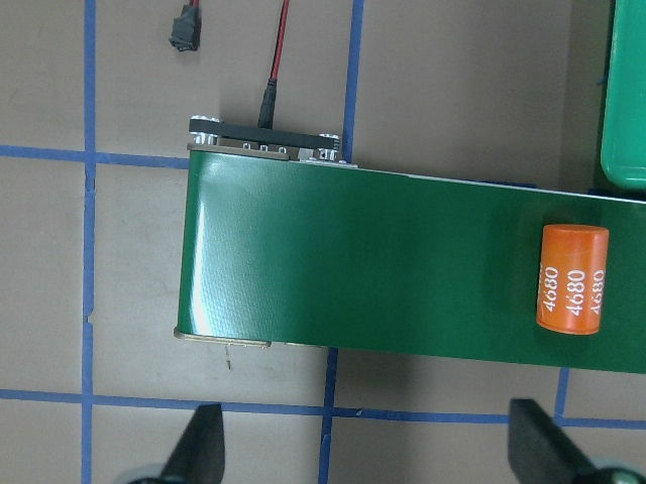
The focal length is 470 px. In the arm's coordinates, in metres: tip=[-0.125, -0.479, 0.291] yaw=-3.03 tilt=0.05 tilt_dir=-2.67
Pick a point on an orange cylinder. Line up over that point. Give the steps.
Orange cylinder: at (575, 249)
Going straight down, the gripper lands at: (329, 288)
Error right in the picture: about 0.188 m
Error up in the picture: about 0.030 m
Picture right, in the arm's axes = (cos(yaw), sin(yaw)) = (cos(-3.03), sin(-3.03)) = (-0.994, -0.111)
Picture up, in the arm's axes = (-sin(yaw), cos(yaw)) = (0.111, -0.994)
Move = error right * picture right + error up * picture up = 0.188 * (-0.994, -0.111) + 0.030 * (0.111, -0.994) = (-0.184, -0.051) m
Target = tip + move = (-0.125, -0.479) + (-0.184, -0.051) = (-0.309, -0.530) m
Length of the move = sqrt((-0.184)^2 + (-0.051)^2) = 0.191 m
Lined up before moving (within 0.02 m)? 0.191 >= 0.02, so no
